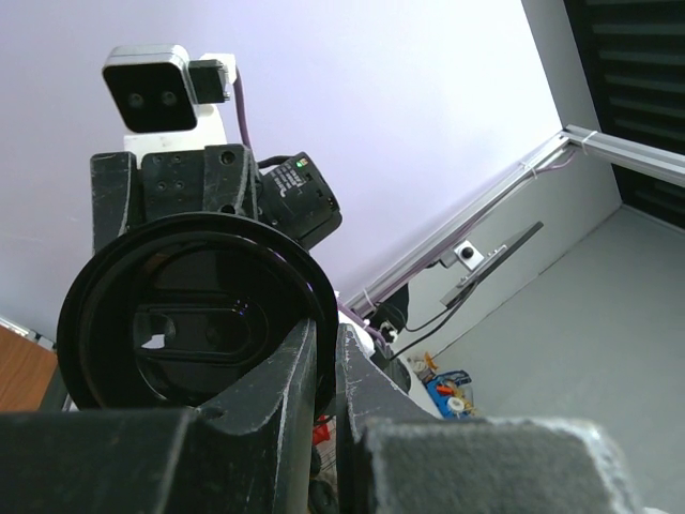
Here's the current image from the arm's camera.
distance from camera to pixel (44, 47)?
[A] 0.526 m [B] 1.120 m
A
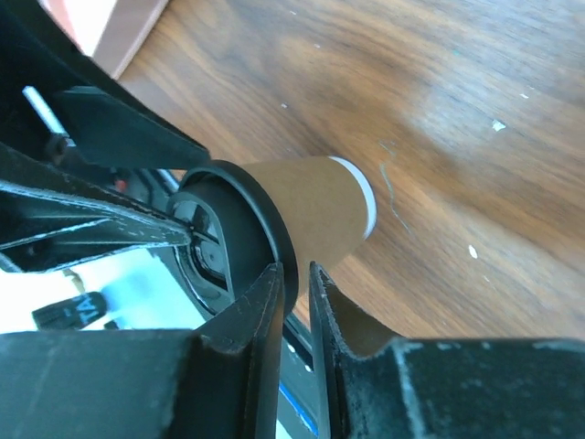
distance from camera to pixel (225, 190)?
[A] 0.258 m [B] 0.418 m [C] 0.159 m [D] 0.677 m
C
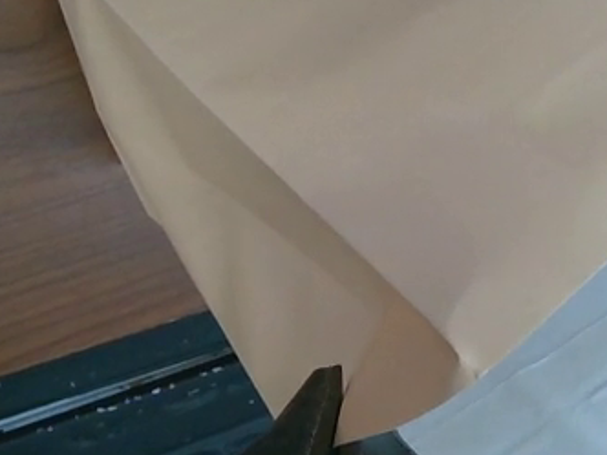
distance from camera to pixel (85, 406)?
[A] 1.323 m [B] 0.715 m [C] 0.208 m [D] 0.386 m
D
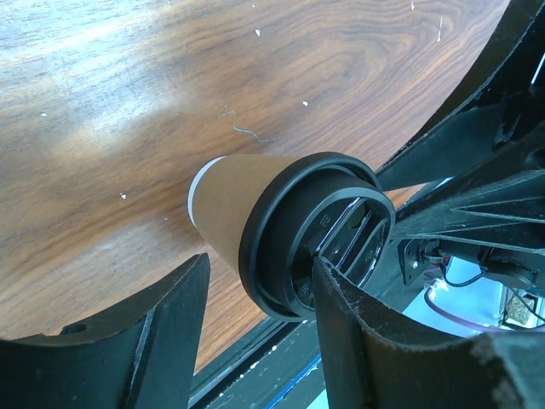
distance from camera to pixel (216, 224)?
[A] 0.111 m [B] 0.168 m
B
